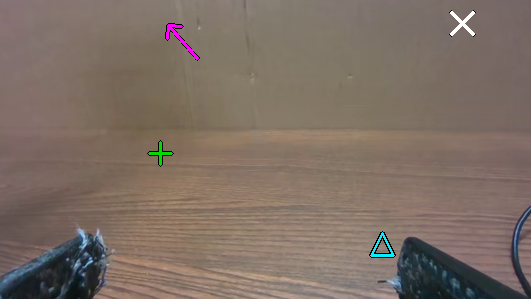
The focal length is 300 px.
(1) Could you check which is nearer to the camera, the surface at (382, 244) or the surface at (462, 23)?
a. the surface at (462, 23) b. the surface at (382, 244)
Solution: b.
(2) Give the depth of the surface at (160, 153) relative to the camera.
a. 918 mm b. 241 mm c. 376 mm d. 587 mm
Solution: d.
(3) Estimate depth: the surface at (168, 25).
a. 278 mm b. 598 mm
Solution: b.
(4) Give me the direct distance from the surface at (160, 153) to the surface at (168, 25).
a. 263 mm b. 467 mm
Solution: a.
